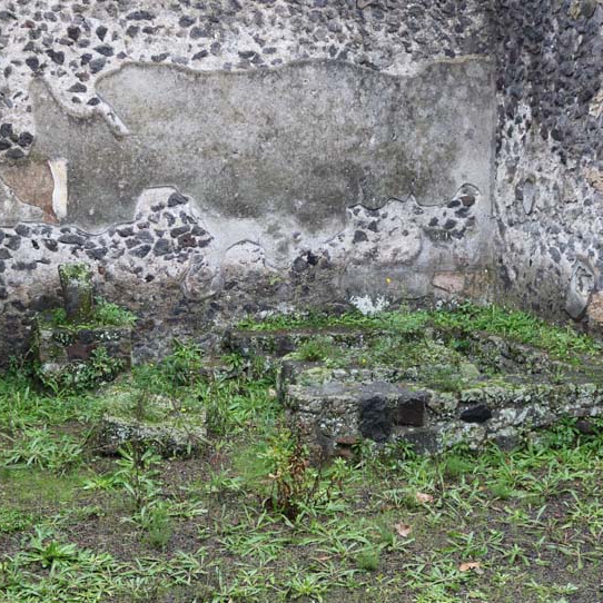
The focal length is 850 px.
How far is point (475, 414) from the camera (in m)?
4.742
